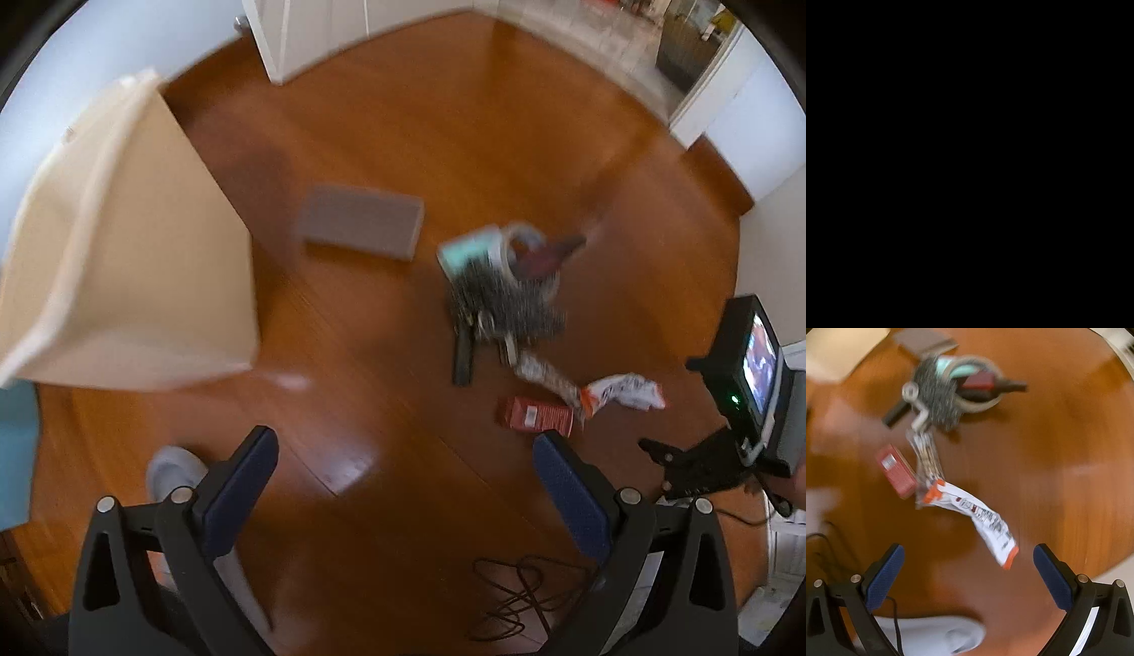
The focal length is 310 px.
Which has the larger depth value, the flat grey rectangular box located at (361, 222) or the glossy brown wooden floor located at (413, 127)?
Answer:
glossy brown wooden floor
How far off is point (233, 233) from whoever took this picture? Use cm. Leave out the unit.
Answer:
29.6
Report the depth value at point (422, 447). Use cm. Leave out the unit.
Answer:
32.3
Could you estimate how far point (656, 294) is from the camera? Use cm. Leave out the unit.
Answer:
35.8
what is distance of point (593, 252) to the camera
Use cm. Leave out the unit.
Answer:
36.8
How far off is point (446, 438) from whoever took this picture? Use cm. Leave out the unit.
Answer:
32.5
